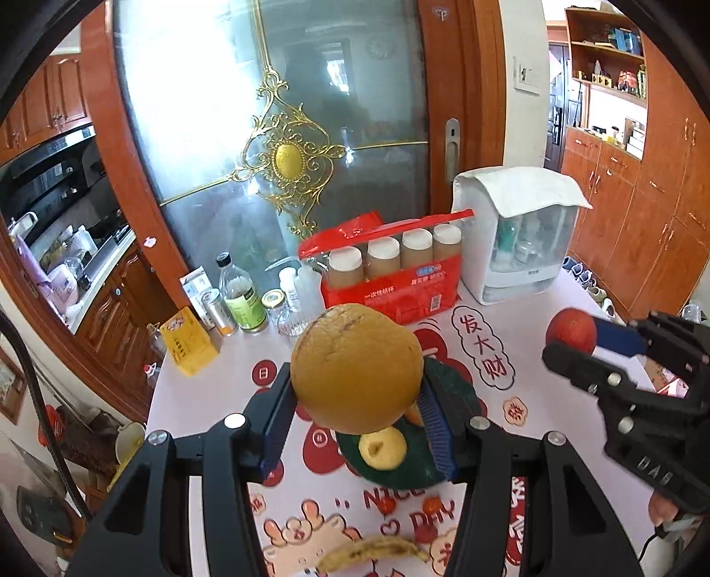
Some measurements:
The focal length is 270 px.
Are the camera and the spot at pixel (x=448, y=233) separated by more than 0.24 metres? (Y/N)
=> Y.
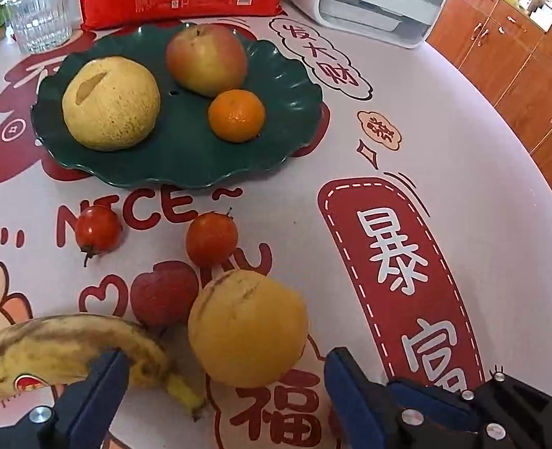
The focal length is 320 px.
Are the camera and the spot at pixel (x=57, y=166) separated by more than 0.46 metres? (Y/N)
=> N.
